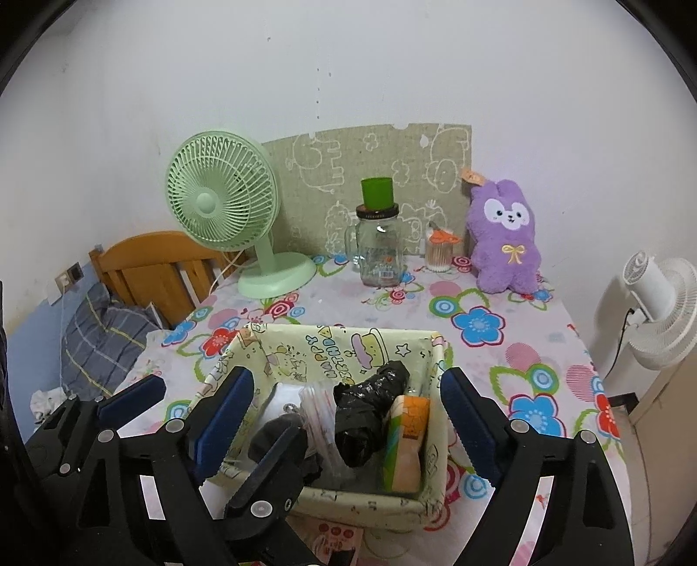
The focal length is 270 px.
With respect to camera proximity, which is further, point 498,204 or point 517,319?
point 498,204

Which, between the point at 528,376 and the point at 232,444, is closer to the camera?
the point at 232,444

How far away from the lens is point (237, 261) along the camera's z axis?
2.171ft

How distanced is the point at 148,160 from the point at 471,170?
860 mm

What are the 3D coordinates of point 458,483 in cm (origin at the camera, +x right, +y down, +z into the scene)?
(10.2, 16.8, 18.6)

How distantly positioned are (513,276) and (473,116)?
0.312 metres

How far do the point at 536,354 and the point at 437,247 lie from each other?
25.8 cm

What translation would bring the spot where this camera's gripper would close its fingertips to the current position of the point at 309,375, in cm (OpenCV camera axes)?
(-4.0, 4.7, 14.8)

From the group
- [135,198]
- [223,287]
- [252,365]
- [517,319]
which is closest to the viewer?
[252,365]

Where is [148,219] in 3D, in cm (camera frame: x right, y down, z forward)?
(-65.1, -25.9, 68.1)

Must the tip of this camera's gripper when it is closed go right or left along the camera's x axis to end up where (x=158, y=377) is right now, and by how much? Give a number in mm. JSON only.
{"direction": "left", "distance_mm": 121}

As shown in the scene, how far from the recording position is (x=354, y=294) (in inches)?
18.49

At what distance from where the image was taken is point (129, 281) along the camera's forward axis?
2.798 feet

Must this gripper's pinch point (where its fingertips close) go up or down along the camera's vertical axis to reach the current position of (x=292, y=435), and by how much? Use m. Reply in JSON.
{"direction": "down", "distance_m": 0.021}

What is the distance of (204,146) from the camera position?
0.313 meters

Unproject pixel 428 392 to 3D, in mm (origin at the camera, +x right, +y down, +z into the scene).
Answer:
(64, 75, 196)

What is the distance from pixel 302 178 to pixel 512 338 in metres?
0.506

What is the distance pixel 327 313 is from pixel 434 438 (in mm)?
305

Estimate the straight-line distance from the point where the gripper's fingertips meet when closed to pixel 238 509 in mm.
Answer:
83

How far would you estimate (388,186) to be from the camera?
1.288 ft

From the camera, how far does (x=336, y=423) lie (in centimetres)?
17.7

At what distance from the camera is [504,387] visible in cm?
26.3

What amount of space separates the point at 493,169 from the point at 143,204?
3.218 ft

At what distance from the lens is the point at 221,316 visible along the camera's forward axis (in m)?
0.464

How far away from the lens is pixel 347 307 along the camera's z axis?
17.48 inches

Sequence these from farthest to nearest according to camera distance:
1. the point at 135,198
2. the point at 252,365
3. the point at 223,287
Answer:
the point at 135,198, the point at 223,287, the point at 252,365

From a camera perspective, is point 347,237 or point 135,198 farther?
point 135,198
